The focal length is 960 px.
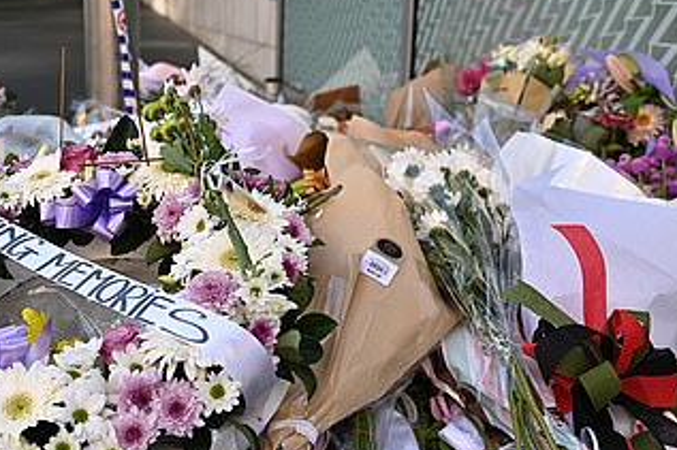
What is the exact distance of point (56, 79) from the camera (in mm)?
7479

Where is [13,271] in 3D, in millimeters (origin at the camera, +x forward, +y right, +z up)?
(2008, -695, -101)

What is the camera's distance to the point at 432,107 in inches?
109

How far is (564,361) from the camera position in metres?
1.73

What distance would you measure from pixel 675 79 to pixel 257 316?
6.09 ft

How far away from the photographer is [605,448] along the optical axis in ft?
5.72

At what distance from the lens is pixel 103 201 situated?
2.00m

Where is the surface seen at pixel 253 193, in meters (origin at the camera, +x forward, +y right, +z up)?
(1.94, -0.17, 0.07)

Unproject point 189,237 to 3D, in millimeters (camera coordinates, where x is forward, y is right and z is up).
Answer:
(1845, -291, -25)

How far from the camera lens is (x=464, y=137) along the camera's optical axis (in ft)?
8.16

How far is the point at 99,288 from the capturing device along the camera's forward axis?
176cm

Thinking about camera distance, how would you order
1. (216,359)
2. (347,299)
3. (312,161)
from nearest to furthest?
(216,359) < (347,299) < (312,161)

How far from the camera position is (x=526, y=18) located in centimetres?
390

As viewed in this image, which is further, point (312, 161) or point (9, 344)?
point (312, 161)

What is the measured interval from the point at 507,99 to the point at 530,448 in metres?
1.46

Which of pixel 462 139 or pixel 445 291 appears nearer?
pixel 445 291

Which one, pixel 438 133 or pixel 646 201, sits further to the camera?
pixel 438 133

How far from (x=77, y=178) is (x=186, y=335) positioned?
2.00 ft

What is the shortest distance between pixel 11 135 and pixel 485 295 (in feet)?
5.18

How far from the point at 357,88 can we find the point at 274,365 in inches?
83.2

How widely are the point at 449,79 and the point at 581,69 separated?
1.82ft

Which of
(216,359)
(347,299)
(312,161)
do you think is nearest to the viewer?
(216,359)

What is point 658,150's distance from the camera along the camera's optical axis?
2587 mm
